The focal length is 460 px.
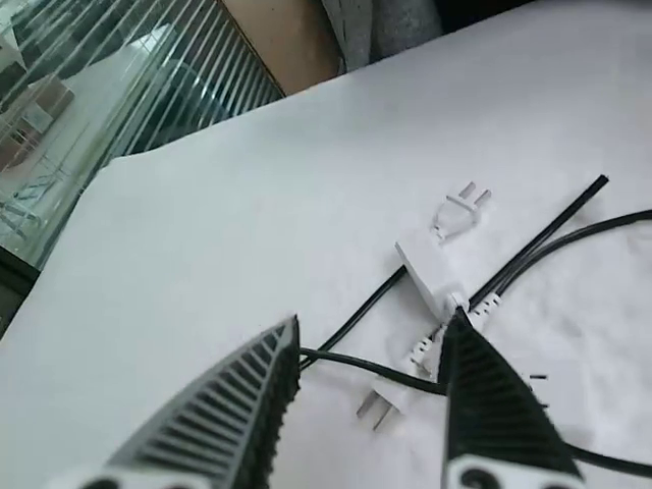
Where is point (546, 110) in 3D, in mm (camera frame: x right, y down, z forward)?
(146, -90, 307)

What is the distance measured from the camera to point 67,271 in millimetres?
472

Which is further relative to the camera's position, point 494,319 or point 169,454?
point 494,319

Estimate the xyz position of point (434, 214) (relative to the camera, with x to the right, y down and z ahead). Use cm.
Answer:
(6.9, -2.0, 29.7)

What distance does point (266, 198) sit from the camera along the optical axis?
0.393m

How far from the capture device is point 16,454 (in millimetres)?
336

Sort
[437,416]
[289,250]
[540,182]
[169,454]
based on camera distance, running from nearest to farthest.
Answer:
1. [169,454]
2. [437,416]
3. [540,182]
4. [289,250]

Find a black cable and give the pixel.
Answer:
[357,364]

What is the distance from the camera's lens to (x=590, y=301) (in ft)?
0.729

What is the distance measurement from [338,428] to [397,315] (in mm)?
70

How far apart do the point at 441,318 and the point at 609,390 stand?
76 mm

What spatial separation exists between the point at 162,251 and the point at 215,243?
6.2 cm

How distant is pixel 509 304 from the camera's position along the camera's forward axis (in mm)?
239

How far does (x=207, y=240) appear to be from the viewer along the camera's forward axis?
1.294 feet

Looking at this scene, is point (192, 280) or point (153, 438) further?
point (192, 280)

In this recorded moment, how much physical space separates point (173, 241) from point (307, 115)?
17.3cm

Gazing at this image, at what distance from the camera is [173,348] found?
330 mm

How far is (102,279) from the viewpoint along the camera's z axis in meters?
0.432
